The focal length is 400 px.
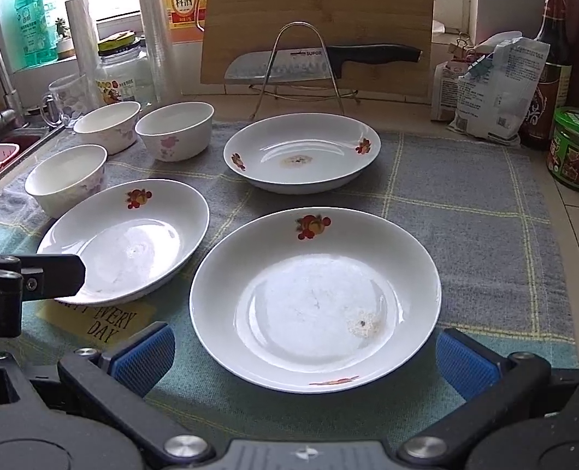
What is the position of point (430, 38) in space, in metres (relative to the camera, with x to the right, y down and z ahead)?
(0.188, -0.266, 0.480)

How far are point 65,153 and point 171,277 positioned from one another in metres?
0.28

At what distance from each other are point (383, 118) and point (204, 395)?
46.4 cm

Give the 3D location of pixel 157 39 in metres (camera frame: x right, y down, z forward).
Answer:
(-0.231, -0.337, 0.621)

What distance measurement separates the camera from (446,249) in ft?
1.13

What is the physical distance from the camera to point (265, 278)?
12.98 inches

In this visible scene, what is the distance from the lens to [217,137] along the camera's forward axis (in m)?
0.56

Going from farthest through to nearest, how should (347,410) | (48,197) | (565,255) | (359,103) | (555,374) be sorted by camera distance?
(359,103) > (48,197) > (565,255) > (347,410) > (555,374)

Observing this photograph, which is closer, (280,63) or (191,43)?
(280,63)

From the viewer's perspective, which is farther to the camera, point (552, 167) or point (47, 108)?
point (47, 108)

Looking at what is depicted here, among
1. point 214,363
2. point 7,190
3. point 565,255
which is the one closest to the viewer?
point 214,363

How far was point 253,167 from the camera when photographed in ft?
1.54

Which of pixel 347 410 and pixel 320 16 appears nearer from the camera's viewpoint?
pixel 347 410

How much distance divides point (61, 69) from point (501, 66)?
89.8 cm

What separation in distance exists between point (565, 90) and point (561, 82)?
1.8cm

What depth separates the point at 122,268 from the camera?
1.167 feet

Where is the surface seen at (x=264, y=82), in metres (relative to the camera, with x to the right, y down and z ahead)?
(-0.039, -0.225, 0.571)

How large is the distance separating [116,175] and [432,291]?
417 millimetres

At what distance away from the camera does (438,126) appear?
544 mm

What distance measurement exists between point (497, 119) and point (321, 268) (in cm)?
33.2

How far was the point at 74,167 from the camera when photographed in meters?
0.46

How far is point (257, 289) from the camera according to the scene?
1.056 ft

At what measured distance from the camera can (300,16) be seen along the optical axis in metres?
0.53
